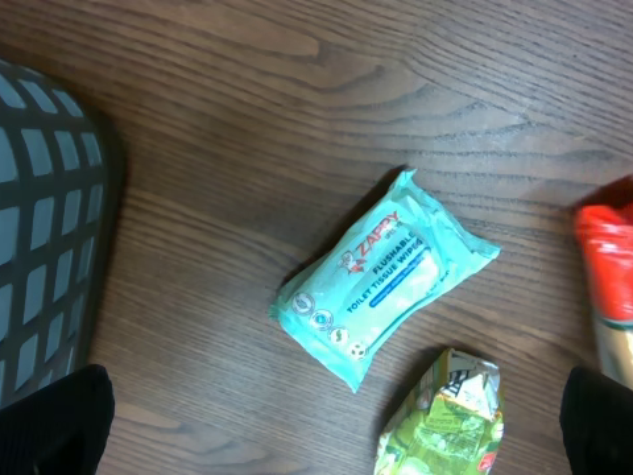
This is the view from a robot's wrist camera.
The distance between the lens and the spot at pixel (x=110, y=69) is 265 mm.
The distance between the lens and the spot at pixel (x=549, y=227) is 263 mm.
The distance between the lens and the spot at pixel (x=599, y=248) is 236 mm.
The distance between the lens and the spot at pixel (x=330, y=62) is 252 mm.
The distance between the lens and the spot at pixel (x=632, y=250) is 231 mm.
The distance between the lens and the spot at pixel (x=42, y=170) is 182 mm.
